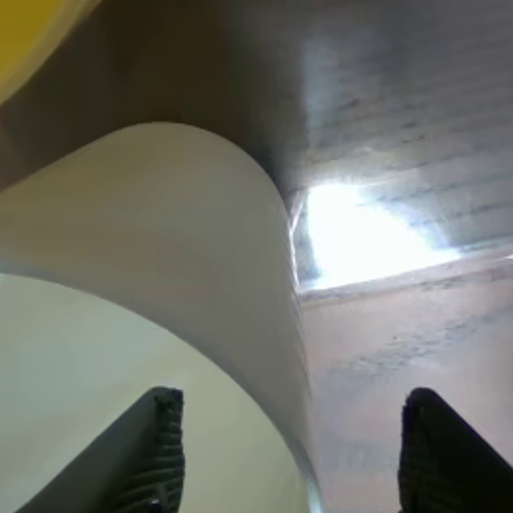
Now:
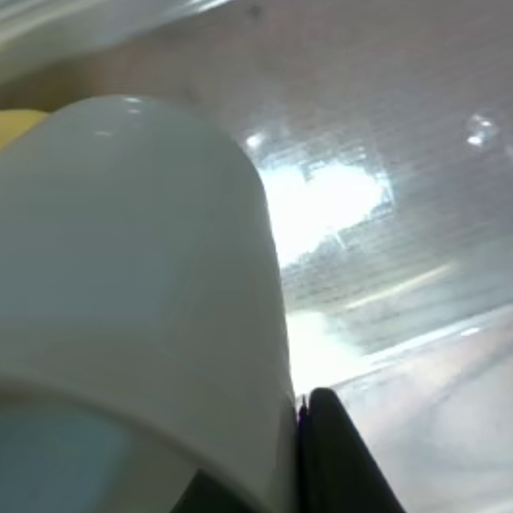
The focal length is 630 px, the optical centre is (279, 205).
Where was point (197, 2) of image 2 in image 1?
out of view
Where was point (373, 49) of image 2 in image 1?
out of view
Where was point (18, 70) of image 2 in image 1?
out of view
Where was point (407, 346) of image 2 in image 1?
out of view
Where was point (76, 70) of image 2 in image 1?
out of view
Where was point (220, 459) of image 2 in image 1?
on the gripper
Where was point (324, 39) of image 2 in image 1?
out of view
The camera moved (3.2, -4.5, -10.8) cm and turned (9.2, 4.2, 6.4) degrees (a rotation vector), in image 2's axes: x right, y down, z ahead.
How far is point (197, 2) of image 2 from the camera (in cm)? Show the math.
Match in image 1: out of view, so can't triangulate
Estimated depth: about 21.7 cm
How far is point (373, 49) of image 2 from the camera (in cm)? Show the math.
Match in image 1: out of view, so can't triangulate
Estimated depth: about 22.6 cm
